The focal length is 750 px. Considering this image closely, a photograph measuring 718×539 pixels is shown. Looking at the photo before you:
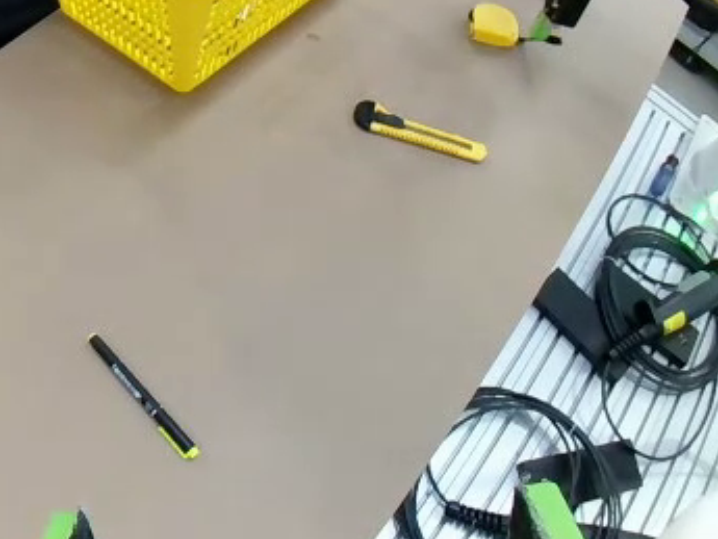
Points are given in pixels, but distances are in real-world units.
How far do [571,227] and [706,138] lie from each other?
50.6cm

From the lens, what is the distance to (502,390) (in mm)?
823

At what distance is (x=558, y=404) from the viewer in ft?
2.78

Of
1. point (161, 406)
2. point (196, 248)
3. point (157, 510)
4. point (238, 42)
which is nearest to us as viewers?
point (157, 510)

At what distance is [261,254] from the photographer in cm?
67.8

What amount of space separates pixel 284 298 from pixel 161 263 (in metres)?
0.11

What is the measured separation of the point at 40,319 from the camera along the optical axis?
1.961 feet

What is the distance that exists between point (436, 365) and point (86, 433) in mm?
307

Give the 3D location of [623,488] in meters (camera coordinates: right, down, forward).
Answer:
(0.305, 0.243, 0.800)

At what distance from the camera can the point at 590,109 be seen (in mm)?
883

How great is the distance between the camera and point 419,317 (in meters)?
0.69

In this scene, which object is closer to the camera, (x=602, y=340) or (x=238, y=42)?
(x=238, y=42)

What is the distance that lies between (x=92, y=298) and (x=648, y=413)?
2.152 feet

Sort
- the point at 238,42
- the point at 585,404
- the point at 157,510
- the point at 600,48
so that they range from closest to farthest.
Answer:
1. the point at 157,510
2. the point at 238,42
3. the point at 585,404
4. the point at 600,48

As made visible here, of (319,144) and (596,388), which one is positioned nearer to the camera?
(319,144)

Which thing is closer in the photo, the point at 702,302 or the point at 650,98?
the point at 702,302

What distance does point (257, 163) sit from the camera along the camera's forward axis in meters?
0.72

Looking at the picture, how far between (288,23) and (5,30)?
1.376ft

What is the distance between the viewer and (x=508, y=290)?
2.376 ft

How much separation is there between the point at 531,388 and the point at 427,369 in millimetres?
239

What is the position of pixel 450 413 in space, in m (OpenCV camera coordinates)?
(0.082, 0.124, 0.649)

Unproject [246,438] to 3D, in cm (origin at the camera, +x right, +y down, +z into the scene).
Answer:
(-8.9, 13.7, 59.5)

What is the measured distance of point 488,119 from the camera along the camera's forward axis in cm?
82.7
